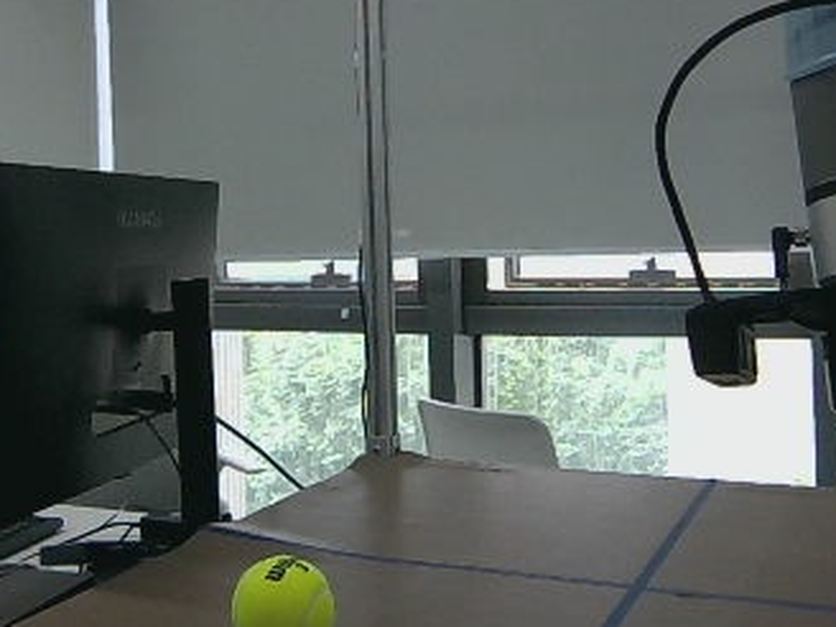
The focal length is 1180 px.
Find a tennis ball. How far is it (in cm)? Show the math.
Location: (281, 595)
Opposite edges: (233, 610), (335, 610)
Apparent size = 335 − 233 = 102 px
Physical size ≈ 6.6 cm
Distance from the camera = focal length × physical size / apparent size = 1180 × 6.6 / 102 = 76.4 cm
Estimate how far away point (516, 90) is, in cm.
266.1
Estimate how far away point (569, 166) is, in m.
2.62
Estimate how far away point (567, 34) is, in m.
2.62
